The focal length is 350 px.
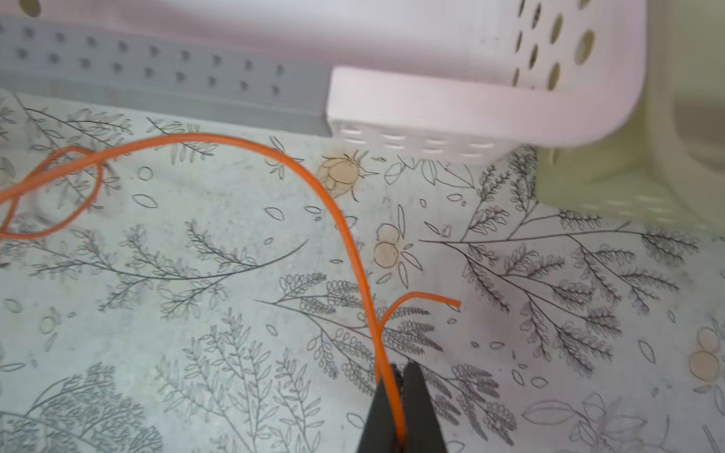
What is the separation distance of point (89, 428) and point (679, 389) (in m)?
0.24

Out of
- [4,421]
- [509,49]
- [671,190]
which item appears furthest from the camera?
[4,421]

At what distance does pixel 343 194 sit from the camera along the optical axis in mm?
154

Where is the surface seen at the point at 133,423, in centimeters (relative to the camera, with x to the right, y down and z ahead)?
(-8.8, 7.1, 15.7)

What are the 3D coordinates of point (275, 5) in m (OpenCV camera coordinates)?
(-0.040, -0.097, 0.159)

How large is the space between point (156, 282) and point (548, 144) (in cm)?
15.8

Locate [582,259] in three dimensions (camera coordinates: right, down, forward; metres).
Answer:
(0.095, 0.013, 0.143)

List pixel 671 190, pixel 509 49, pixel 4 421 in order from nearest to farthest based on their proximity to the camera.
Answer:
pixel 671 190
pixel 509 49
pixel 4 421

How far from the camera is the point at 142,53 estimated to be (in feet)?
0.24

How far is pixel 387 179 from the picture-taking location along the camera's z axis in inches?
6.00

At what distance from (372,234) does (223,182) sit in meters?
0.07

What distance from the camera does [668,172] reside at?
0.204ft

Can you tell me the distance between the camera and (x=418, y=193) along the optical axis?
15.1 centimetres

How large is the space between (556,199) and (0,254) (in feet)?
0.76

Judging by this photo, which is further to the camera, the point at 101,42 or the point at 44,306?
the point at 44,306

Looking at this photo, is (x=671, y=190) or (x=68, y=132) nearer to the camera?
(x=671, y=190)

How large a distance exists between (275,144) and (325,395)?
0.10 m

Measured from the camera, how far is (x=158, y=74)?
0.07 m

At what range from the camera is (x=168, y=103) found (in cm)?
7.7

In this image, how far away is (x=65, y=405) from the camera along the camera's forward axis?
0.16 meters

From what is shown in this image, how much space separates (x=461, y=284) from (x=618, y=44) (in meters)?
0.10

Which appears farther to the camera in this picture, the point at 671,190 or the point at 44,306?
the point at 44,306

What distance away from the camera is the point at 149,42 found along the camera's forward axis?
0.07m
